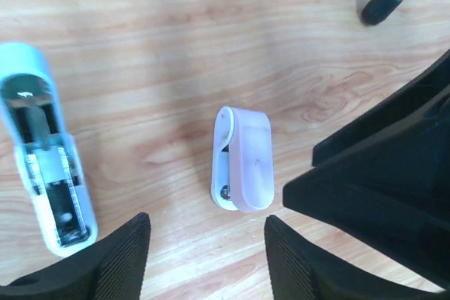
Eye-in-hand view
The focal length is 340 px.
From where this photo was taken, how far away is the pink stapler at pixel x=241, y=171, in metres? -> Around 0.192 m.
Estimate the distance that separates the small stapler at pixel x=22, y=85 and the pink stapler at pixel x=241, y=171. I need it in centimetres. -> It comes to 11.6 cm.
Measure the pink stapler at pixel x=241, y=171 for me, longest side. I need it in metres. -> It's about 0.061 m long.
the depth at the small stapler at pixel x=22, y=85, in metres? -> Looks like 0.127 m.
